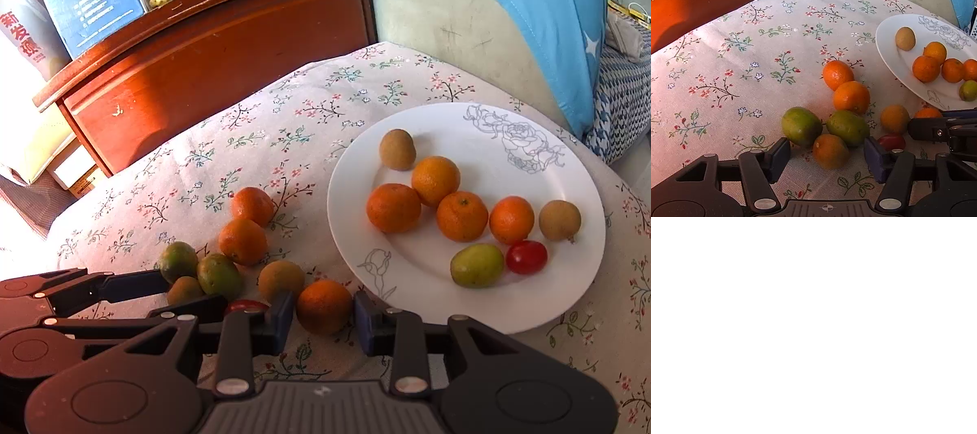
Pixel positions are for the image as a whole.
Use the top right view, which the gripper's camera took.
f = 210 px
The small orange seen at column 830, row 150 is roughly 1.1 in across.
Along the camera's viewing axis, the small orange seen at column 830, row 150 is 5.8 in out.
